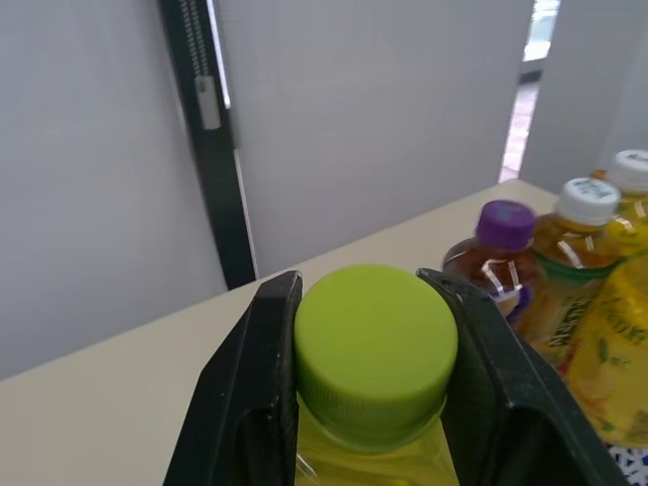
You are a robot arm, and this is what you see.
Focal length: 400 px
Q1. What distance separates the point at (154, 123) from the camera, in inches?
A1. The point at (154, 123) sits about 22.6 in away.

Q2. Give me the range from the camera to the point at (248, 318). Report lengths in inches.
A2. About 2.9 in.

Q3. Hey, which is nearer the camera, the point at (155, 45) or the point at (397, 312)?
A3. Pretty sure it's the point at (397, 312).

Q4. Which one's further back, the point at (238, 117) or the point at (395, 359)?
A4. Looks like the point at (238, 117).

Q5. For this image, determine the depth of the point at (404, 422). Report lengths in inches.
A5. About 2.7 in.

